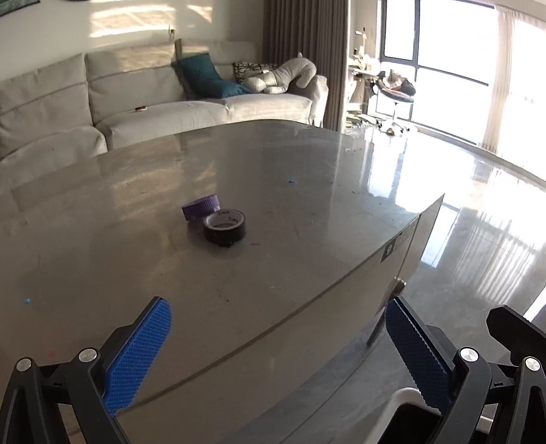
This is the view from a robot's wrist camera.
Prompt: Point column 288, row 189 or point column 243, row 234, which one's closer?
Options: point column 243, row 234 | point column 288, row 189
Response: point column 243, row 234

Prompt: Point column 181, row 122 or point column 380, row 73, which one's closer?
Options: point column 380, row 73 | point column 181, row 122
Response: point column 181, row 122

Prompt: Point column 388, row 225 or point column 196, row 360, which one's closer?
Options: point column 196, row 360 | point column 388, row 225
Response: point column 196, row 360

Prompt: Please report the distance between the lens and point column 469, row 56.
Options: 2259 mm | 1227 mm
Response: 2259 mm

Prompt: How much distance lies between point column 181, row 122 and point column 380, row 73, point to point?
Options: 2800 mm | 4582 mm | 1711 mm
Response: 2800 mm

